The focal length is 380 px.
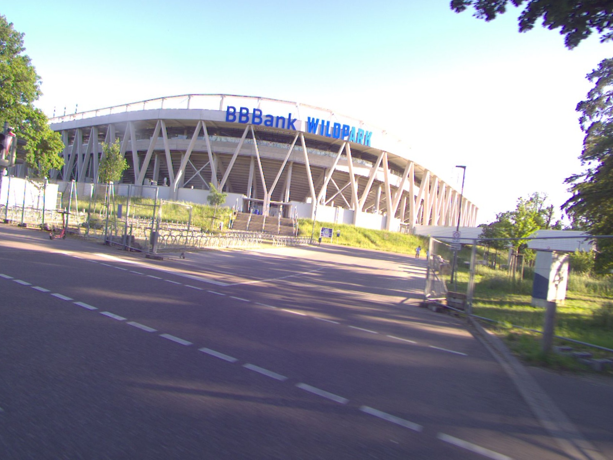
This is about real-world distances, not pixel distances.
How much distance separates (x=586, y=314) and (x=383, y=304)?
23.9 ft

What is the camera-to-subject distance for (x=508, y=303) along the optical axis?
14.2m

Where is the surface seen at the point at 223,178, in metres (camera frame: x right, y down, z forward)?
(-16.51, -9.80, 74.81)

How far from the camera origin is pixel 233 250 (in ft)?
77.0

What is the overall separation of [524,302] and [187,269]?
12803 mm

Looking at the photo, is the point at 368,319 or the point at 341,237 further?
the point at 341,237

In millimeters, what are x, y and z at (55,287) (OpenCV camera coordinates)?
(-4584, 1009, 6716)

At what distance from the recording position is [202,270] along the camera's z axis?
13011 millimetres

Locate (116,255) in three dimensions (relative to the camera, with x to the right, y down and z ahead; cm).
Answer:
(-691, 90, 1347)

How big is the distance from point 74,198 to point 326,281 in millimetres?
13701

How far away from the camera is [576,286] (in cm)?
2514

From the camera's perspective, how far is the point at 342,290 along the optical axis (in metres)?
12.9

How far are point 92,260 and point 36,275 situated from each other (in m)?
3.44

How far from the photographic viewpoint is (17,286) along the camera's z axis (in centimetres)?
643

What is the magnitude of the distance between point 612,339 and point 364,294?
630 centimetres

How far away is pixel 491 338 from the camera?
7.33 meters

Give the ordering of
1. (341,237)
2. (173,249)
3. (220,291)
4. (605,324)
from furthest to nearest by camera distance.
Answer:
(341,237) → (173,249) → (605,324) → (220,291)

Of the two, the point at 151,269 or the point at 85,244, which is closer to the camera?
the point at 151,269

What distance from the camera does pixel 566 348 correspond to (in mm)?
6567

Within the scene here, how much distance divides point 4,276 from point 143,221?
26.2 feet

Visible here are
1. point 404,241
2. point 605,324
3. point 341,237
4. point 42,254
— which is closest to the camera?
point 605,324

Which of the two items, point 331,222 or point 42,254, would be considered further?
point 331,222

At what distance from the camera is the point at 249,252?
944 inches
